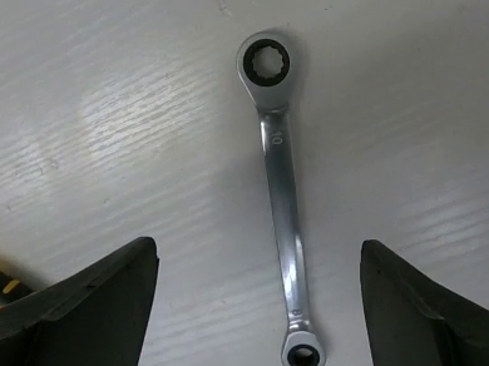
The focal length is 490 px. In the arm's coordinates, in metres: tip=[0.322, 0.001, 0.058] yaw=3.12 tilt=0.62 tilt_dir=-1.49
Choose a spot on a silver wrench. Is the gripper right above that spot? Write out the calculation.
Silver wrench: at (283, 219)
Spot straight below the gripper: (269, 209)
Gap right in the image ~ 0.005 m
Gap up in the image ~ -0.004 m
Image right, in the arm's axes = (cos(yaw), sin(yaw)) = (cos(3.12), sin(3.12)) = (-1.000, 0.022)
Image up, in the arm's axes = (-sin(yaw), cos(yaw)) = (-0.022, -1.000)
Move = gap right * image right + gap up * image up = 0.005 * (-1.000, 0.022) + (-0.004) * (-0.022, -1.000) = (-0.005, 0.004) m
New position = tip + move = (0.322, 0.001) + (-0.005, 0.004) = (0.317, 0.005) m
Length of the move = sqrt((-0.005)**2 + 0.004**2) = 0.006 m
Lined up (within 0.02 m)? 0.006 < 0.02, so yes
